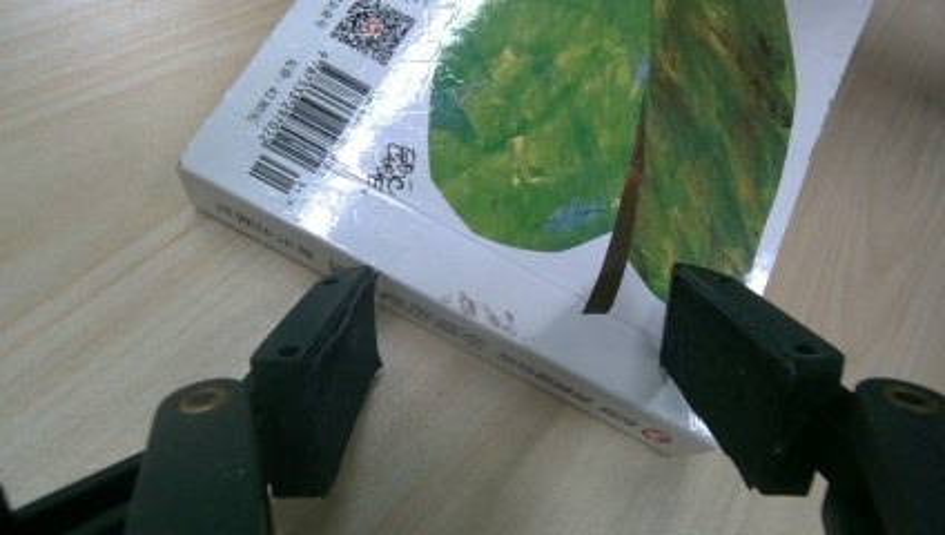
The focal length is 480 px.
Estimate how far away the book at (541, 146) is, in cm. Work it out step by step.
Physical span ~ 13.6 cm
Opposite edges: (261, 47), (780, 231)
Apparent span = sqrt((780 - 261)**2 + (231 - 47)**2) = 551 px
Depth = focal length * physical span / apparent span = 480 * 13.6 / 551 = 11.8 cm
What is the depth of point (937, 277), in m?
0.173
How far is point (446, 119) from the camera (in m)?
0.115
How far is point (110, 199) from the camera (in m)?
0.107
